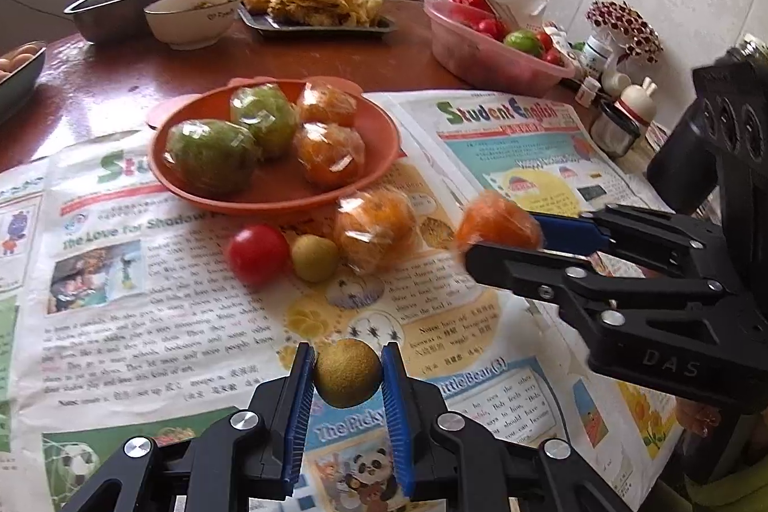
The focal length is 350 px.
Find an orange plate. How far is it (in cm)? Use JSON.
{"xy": [280, 188], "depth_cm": 20.0}
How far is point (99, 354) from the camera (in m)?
0.130
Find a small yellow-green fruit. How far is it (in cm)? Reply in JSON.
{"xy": [347, 371], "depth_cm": 10.8}
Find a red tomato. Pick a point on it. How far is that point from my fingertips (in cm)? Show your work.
Where the fingertips would meet: at (344, 364), depth ≈ 13.1 cm
Red tomato: at (258, 250), depth ≈ 15.3 cm
Ahead = object depth - fingertip depth = 15.3 - 13.1 = 2.2 cm
Right of the fingertips ≈ -3.8 cm
Down from the fingertips ≈ -4.4 cm
Distance = √(ahead² + right² + down²) = √(2.2² + (-3.8)² + (-4.4)²) = 6.2 cm
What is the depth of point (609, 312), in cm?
8.3
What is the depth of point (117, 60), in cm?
29.7
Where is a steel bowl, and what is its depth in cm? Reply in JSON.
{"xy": [109, 15], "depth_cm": 27.3}
